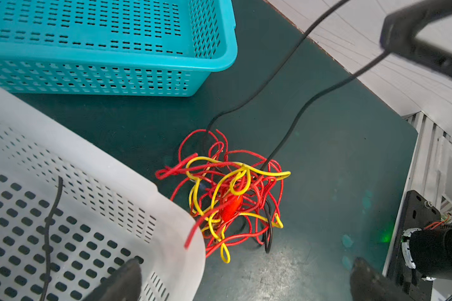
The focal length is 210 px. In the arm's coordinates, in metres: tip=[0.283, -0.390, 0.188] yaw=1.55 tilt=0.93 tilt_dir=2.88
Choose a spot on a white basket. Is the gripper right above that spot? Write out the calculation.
White basket: at (116, 220)
Spot straight below the gripper: (198, 262)
Offset right in the image ≈ -0.089 m
Offset up in the image ≈ 0.037 m
Image right, in the arm's axes = (cos(yaw), sin(yaw)) = (cos(1.55), sin(1.55)) = (0.021, 1.000)
Image up, in the arm's axes = (-sin(yaw), cos(yaw)) = (-1.000, 0.021)
Move = offset right × image right + offset up × image up = -0.089 × (0.021, 1.000) + 0.037 × (-1.000, 0.021) = (-0.039, -0.088) m
Target = tip + move = (0.283, -0.390) + (-0.039, -0.088) = (0.244, -0.478) m
Length of the move = √((-0.039)² + (-0.088)²) = 0.096 m
Lined up (within 0.02 m)? 0.096 ≥ 0.02, so no
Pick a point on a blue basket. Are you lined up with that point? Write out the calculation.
Blue basket: at (85, 30)
Spot straight below the gripper: (198, 262)
Offset right in the image ≈ -0.187 m
Offset up in the image ≈ 0.282 m
Image right, in the arm's axes = (cos(yaw), sin(yaw)) = (cos(1.55), sin(1.55)) = (0.021, 1.000)
Image up, in the arm's axes = (-sin(yaw), cos(yaw)) = (-1.000, 0.021)
Move = offset right × image right + offset up × image up = -0.187 × (0.021, 1.000) + 0.282 × (-1.000, 0.021) = (-0.286, -0.181) m
Target = tip + move = (0.283, -0.390) + (-0.286, -0.181) = (-0.003, -0.571) m
Length of the move = √((-0.286)² + (-0.181)²) = 0.338 m
Lined up (within 0.02 m)? 0.338 ≥ 0.02, so no
